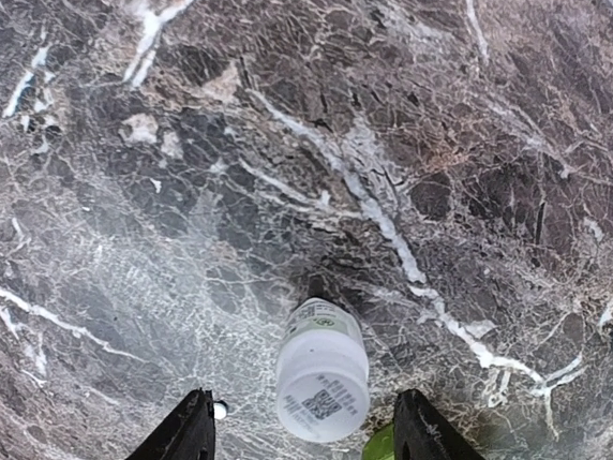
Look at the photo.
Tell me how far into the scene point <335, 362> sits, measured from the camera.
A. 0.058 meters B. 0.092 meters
B.
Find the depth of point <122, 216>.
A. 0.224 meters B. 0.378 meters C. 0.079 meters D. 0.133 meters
D.
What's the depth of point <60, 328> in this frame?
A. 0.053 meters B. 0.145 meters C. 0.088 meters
B.
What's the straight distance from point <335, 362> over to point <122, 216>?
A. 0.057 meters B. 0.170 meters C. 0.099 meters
C.
